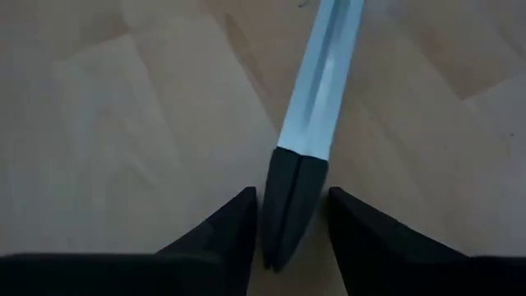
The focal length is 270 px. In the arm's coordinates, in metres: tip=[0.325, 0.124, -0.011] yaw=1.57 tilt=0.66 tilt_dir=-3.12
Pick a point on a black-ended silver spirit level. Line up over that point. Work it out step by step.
Black-ended silver spirit level: at (308, 123)
Going straight down, the gripper lands at: (291, 195)
Gap right in the picture ≈ 0.004 m
Gap up in the picture ≈ 0.020 m
Picture right, in the arm's axes = (cos(yaw), sin(yaw)) = (cos(1.57), sin(1.57)) = (0.001, 1.000)
Picture up, in the arm's axes = (-sin(yaw), cos(yaw)) = (-1.000, 0.001)
Move = gap right × picture right + gap up × picture up = 0.004 × (0.001, 1.000) + 0.020 × (-1.000, 0.001) = (-0.020, 0.004) m
Target = tip + move = (0.325, 0.124) + (-0.020, 0.004) = (0.305, 0.128) m
Distance to move = √((-0.020)² + 0.004²) = 0.02040 m
Lined up before moving (within 0.02 m)? 0.02040 ≥ 0.02, so no
